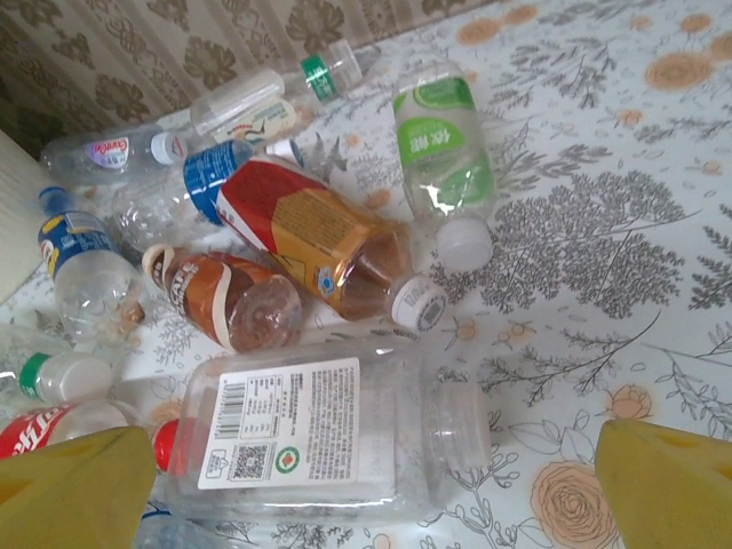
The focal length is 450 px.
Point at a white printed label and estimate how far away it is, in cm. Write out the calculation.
Position in the image: (108, 153)
Edges: (106, 141), (109, 168)
Apparent span = √((109 - 106)² + (168 - 141)²) = 27 px
Physical span ≈ 2.7 cm
Distance = focal length × physical span / apparent span = 450 × 2.7 / 27 = 45.0 cm
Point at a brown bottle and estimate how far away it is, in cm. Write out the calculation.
Position in the image: (245, 305)
Edges: (204, 331), (238, 258)
Apparent span = √((238 - 204)² + (331 - 258)²) = 81 px
Physical span ≈ 5.1 cm
Distance = focal length × physical span / apparent span = 450 × 5.1 / 81 = 28.3 cm
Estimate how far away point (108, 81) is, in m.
0.56
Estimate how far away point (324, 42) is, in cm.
51.6
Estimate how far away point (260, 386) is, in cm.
23.9
